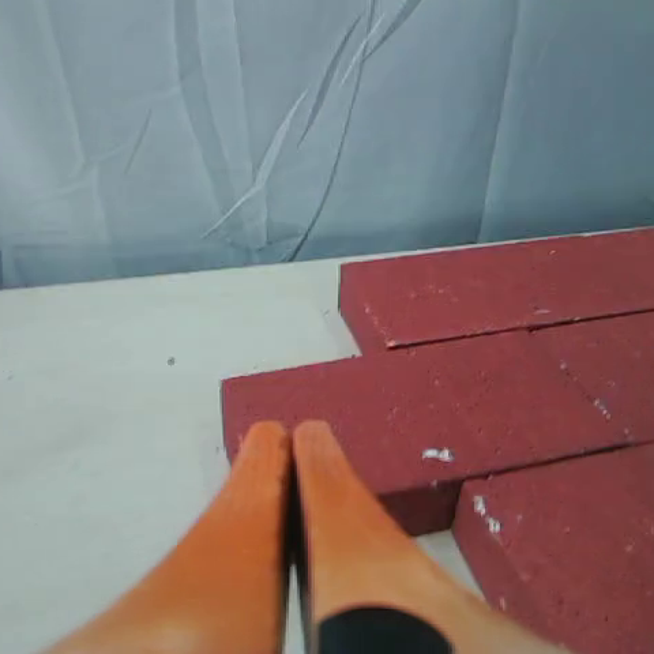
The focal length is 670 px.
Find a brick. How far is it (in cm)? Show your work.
Position in the image: (487, 401)
Edges: (408, 349), (438, 529)
Apparent span = √((438 - 408)² + (529 - 349)²) = 182 px
Real span ≈ 12.6 cm
Depth = focal length × real span / apparent span = 670 × 12.6 / 182 = 46.4 cm
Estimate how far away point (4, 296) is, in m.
0.622
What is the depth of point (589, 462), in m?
0.400
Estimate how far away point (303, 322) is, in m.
0.595
